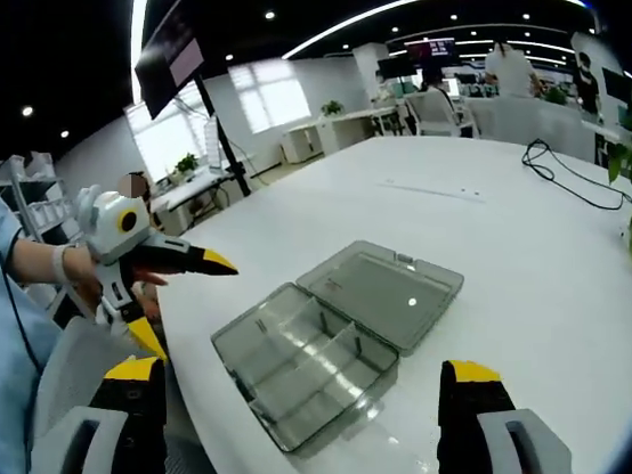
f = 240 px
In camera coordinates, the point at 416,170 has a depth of 0.61 meters.
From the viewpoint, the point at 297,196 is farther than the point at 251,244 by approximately 0.19 meters.
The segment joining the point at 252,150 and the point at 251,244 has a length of 4.71 meters.
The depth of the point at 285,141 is 4.70 meters.
